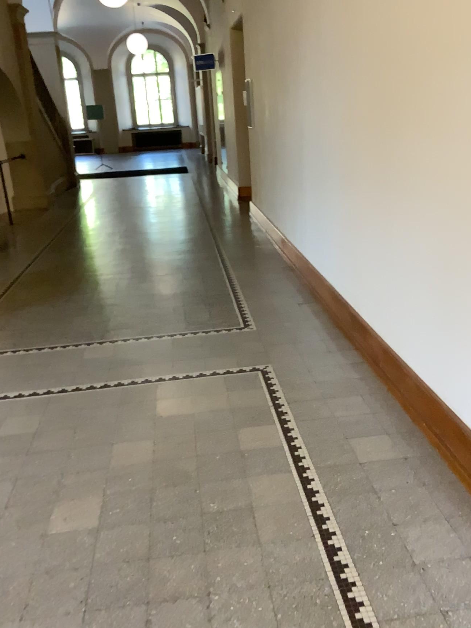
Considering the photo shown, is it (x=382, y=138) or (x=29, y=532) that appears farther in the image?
(x=382, y=138)

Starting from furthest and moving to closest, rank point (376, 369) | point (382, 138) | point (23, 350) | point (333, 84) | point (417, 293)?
point (23, 350), point (333, 84), point (376, 369), point (382, 138), point (417, 293)

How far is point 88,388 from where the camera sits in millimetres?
3449

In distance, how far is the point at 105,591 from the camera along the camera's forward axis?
1.98 m

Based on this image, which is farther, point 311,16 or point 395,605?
point 311,16

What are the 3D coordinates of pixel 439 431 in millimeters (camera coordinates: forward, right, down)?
(2620, 911, 528)

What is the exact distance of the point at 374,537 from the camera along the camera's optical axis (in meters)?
2.12

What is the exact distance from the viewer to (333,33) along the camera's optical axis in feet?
12.1

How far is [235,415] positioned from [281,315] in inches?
59.1

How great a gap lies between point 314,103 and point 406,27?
179 cm

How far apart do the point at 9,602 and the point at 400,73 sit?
8.77 ft

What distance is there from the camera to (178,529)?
7.37ft

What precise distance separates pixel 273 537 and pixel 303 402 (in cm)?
104

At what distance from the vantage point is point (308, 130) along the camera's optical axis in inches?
179

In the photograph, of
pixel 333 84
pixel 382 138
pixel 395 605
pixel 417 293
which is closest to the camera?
pixel 395 605

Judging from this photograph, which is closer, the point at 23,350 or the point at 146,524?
the point at 146,524

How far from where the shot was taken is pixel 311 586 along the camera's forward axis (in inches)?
76.4

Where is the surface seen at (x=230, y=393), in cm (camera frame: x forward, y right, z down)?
(328, -3, 45)

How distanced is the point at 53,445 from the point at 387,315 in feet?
6.16

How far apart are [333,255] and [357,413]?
62.8 inches

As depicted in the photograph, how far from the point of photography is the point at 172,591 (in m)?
1.96

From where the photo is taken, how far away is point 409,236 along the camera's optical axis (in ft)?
9.20

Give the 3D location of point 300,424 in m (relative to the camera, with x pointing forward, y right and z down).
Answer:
(2.91, 0.32, 0.54)
